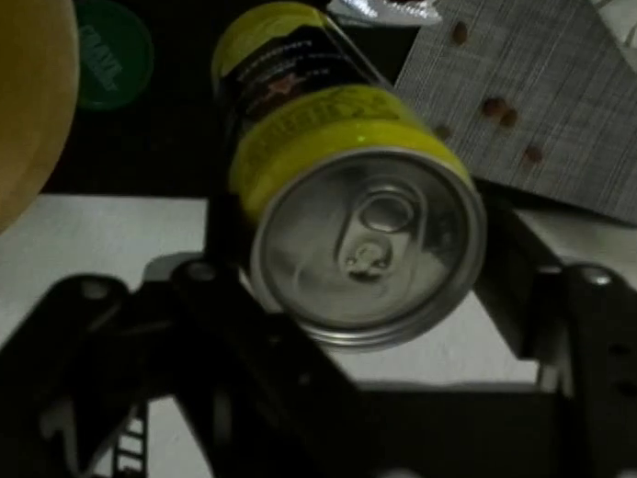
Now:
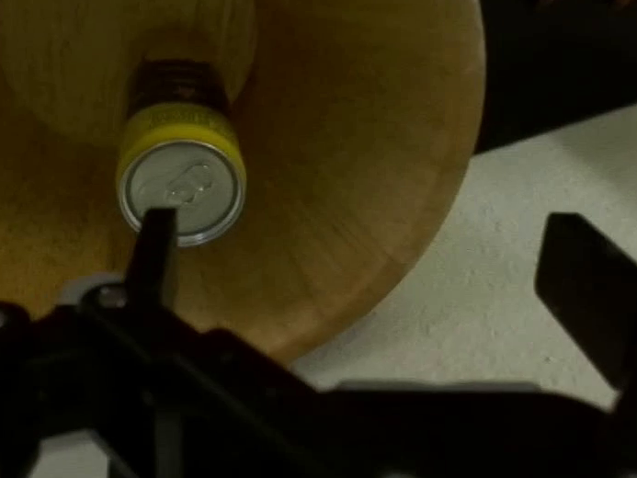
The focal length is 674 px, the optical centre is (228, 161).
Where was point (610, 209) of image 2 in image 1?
hidden
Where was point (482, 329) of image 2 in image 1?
hidden
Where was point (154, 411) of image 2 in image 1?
on the gripper
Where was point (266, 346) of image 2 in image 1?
out of view
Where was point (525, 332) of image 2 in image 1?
hidden
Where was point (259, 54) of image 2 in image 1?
out of view
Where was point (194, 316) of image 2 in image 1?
out of view
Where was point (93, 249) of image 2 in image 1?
out of view
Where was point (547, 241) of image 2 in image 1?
on the gripper
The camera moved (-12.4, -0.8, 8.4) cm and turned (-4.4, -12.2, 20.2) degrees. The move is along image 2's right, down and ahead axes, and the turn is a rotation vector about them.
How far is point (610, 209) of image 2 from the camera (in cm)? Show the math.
Same point in image 1: hidden, so can't triangulate
Estimated depth ≈ 41.0 cm
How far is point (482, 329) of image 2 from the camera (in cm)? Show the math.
Same point in image 1: hidden, so can't triangulate
Estimated depth ≈ 36.4 cm
